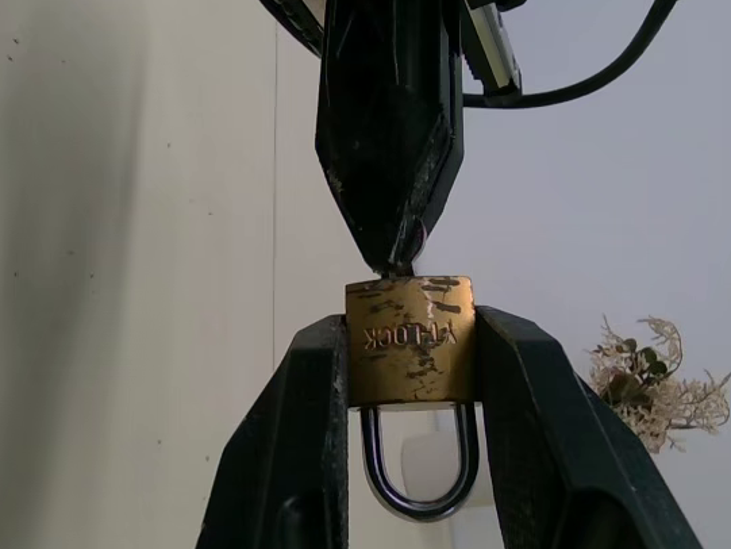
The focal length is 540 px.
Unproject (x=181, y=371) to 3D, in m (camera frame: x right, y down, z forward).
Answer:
(-0.084, 0.044, 0.242)

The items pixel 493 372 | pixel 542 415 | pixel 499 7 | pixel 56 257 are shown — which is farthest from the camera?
pixel 56 257

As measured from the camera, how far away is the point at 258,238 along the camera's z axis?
346mm

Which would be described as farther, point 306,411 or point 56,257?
point 56,257

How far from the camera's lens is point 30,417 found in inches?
6.50

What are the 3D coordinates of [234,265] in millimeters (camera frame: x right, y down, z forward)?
(-77, -5, 310)

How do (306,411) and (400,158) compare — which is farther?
(400,158)

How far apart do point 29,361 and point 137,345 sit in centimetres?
5.2

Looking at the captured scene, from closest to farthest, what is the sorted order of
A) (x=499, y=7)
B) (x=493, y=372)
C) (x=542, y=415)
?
(x=542, y=415) → (x=493, y=372) → (x=499, y=7)

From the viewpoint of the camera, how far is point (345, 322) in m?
0.099

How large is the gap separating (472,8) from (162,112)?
0.204 metres

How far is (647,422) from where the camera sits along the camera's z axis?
56.4 cm

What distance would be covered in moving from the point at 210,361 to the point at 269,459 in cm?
21.2

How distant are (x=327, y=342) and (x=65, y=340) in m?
0.143

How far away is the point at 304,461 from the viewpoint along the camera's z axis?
6.2cm

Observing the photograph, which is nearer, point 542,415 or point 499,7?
point 542,415

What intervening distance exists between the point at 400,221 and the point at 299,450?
0.173 feet

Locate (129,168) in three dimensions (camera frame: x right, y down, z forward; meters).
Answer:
(-0.111, -0.050, 0.246)

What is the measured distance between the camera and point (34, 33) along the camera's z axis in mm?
207

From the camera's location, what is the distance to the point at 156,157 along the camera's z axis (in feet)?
0.876

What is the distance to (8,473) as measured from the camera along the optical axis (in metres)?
0.154

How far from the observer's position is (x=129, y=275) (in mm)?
227

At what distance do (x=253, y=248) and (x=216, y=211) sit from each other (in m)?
0.038
